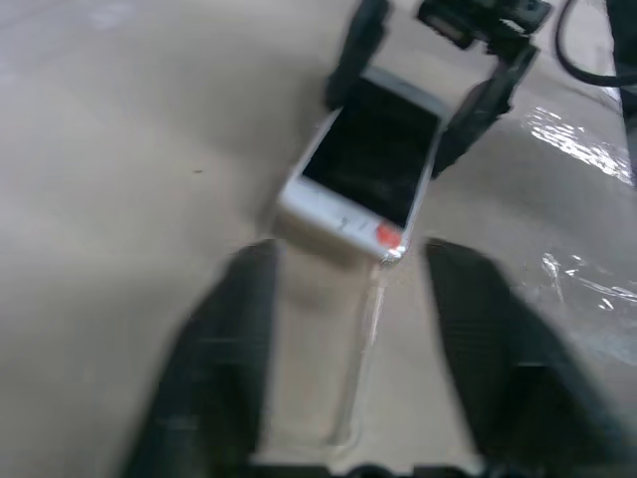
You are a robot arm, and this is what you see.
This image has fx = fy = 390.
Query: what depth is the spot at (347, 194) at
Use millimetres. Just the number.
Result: 172
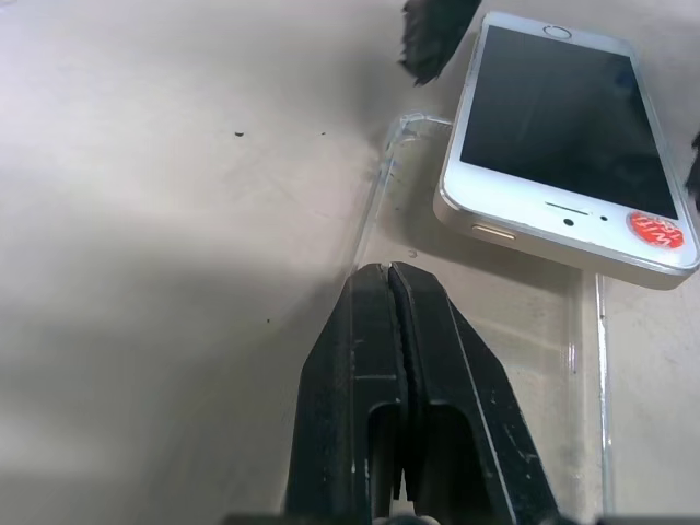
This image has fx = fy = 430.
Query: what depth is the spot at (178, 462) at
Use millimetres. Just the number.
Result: 81
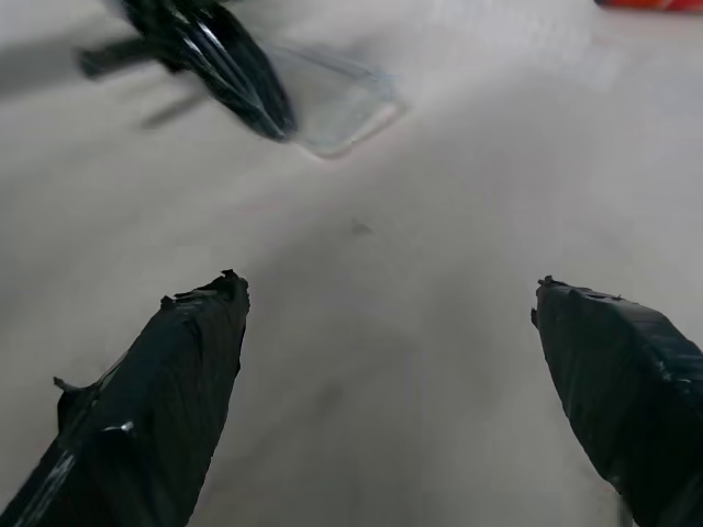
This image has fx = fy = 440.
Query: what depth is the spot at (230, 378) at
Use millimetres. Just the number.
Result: 87
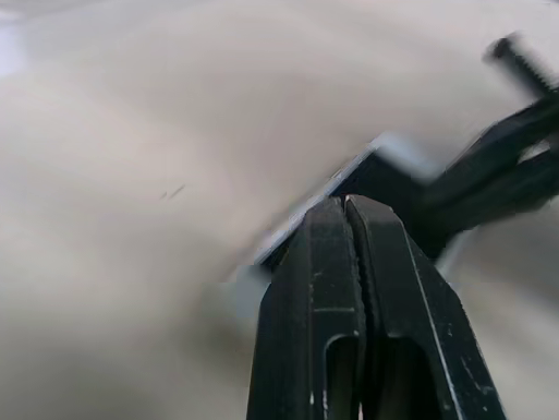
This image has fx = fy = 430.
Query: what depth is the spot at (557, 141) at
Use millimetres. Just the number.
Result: 151
